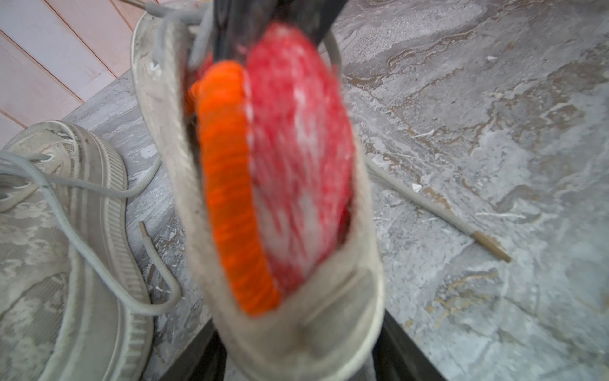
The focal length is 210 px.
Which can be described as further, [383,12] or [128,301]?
[383,12]

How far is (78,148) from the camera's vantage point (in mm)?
172

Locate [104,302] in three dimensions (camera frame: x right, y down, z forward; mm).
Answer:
(-103, 53, 112)

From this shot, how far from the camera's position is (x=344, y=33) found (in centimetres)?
24.5

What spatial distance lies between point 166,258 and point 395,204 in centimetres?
16.0

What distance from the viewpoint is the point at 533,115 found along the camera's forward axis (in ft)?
0.469

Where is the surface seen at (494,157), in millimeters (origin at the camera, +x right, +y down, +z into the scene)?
(124, -22, 134)

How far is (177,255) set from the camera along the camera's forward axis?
151mm

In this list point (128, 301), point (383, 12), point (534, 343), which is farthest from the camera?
point (383, 12)

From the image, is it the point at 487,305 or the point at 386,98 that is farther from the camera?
the point at 386,98

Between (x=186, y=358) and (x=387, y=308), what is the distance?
91mm

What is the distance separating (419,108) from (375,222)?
99 mm

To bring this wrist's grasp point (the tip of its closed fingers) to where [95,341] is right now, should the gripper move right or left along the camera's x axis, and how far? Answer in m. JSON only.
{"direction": "left", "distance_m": 0.097}

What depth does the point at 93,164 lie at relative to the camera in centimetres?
17.1

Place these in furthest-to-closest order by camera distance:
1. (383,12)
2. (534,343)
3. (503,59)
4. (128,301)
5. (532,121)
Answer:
(383,12), (503,59), (532,121), (128,301), (534,343)

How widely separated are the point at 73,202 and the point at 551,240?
281 mm

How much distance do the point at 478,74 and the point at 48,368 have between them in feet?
0.996

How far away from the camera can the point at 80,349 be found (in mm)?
96

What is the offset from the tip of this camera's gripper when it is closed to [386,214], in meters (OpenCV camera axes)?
(0.054, -0.039, 0.036)

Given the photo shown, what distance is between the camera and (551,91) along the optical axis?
0.488 ft

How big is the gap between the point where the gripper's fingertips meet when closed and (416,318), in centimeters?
5.8

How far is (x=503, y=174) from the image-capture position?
0.128 meters

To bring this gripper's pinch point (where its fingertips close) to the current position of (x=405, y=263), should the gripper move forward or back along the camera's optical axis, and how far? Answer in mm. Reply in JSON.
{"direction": "forward", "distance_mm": 21}

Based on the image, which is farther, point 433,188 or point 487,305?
point 433,188

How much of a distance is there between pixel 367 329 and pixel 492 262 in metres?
0.087

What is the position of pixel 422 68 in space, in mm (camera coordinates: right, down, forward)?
(110, -104, 188)

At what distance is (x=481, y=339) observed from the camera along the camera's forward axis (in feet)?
0.311
